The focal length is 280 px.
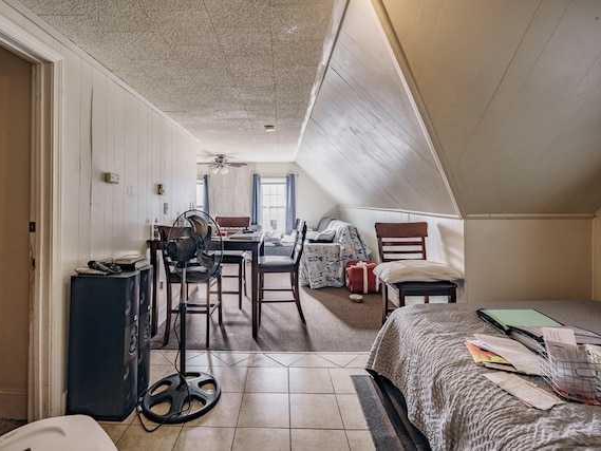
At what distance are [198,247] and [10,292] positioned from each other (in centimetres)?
104

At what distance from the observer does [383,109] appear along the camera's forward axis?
2092 mm

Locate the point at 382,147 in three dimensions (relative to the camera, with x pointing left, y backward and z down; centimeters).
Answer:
(-76, -261, -72)

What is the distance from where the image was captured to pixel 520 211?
2162mm

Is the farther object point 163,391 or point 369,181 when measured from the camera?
point 369,181

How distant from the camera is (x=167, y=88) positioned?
232 cm

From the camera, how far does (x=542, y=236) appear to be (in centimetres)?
218

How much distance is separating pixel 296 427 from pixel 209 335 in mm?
1260

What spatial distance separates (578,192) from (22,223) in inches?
138

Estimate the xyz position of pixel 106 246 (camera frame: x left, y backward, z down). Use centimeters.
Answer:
(140, -202, 15)

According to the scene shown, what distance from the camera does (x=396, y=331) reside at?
1601mm

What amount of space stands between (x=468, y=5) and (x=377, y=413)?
80.0 inches

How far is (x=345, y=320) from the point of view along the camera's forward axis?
2908 mm

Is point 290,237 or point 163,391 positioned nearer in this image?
point 163,391

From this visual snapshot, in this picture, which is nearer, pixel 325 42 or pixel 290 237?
pixel 325 42

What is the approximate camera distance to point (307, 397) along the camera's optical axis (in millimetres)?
1713

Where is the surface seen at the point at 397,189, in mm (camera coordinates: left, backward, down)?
(-1042, -3035, -384)

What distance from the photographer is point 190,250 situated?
1.70m

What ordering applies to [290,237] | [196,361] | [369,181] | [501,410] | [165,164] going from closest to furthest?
[501,410]
[196,361]
[165,164]
[369,181]
[290,237]

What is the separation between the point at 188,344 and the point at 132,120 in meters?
1.96

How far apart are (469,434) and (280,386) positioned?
123 cm

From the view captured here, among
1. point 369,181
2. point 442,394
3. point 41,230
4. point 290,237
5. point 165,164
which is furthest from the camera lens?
point 290,237

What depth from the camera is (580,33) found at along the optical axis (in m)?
1.21
